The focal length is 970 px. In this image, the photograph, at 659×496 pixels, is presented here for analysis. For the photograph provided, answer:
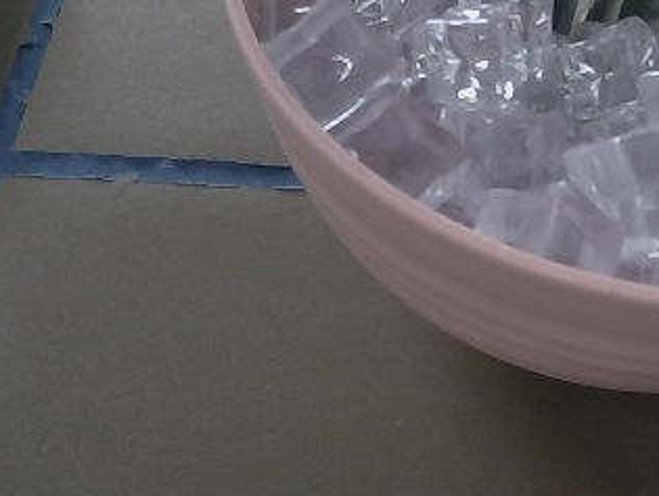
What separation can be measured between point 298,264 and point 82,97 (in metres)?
0.099

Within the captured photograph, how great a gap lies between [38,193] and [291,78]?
11.4 cm

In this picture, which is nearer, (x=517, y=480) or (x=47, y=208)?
(x=517, y=480)

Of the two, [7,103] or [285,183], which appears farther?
[7,103]

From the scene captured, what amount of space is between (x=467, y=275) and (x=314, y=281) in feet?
0.354

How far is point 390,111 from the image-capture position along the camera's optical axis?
23.3 centimetres

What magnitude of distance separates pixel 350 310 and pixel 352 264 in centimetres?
1.5

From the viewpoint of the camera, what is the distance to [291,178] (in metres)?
0.308

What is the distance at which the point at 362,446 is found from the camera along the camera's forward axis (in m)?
0.264

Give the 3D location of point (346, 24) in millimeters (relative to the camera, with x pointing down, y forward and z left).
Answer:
(-56, 243, -4)

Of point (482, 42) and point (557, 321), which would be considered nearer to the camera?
point (557, 321)

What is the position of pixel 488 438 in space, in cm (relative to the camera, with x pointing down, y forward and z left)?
(5.1, 26.2, -4.3)

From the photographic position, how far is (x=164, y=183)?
311 mm

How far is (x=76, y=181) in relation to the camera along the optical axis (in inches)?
12.33

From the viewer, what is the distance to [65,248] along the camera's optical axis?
0.987ft

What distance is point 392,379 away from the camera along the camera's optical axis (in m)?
0.272

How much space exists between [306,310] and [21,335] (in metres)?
0.081

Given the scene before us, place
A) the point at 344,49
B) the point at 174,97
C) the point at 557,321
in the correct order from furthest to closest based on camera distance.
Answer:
the point at 174,97 → the point at 344,49 → the point at 557,321

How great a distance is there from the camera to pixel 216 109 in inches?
12.75

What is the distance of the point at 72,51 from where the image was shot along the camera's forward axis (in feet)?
1.117

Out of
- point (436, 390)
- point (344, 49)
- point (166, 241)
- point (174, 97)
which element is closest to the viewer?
point (344, 49)

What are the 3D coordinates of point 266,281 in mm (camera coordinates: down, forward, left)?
(10, 290, 18)
